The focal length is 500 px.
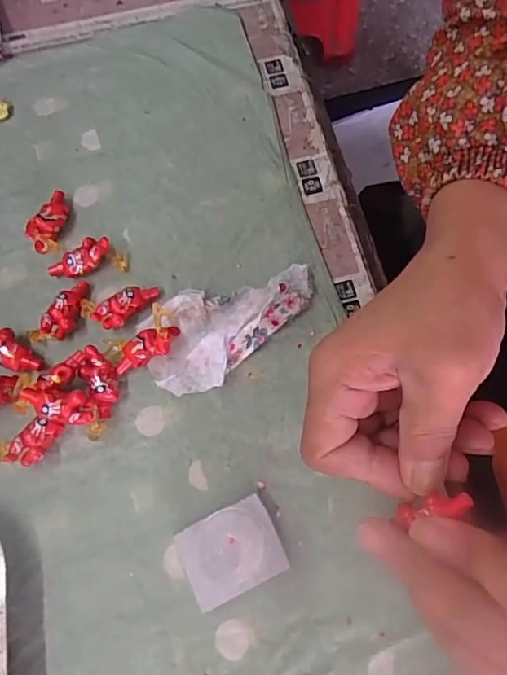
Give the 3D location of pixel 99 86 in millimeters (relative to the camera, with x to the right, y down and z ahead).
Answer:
(-115, -191, 381)

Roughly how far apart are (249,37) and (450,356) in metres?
0.325

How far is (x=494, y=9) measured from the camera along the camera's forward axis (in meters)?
0.264

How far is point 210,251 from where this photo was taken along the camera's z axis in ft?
1.096

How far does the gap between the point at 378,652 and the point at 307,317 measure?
184mm

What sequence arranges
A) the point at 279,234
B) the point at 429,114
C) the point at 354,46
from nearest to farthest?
the point at 429,114, the point at 279,234, the point at 354,46

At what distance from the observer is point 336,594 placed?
26.7cm

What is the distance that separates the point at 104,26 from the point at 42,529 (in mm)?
373

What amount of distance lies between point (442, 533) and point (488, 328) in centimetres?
8.7

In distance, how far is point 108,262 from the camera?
1.101 feet

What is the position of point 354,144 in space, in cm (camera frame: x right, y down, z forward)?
(25.9, -49.1, 124.3)

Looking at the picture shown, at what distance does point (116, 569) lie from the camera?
0.914 feet

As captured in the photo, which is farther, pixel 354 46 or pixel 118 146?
pixel 354 46

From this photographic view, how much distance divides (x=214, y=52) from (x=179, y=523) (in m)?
0.338

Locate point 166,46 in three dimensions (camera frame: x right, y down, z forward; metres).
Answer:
(-0.067, -0.227, 0.388)

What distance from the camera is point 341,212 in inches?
13.41

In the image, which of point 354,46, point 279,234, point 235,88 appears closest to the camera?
point 279,234

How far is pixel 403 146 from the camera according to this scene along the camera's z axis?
0.995ft

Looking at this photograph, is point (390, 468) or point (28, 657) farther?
point (28, 657)

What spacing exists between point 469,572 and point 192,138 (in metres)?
0.317

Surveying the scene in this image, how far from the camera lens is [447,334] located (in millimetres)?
197

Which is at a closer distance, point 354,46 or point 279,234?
point 279,234

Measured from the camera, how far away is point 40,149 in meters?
0.366
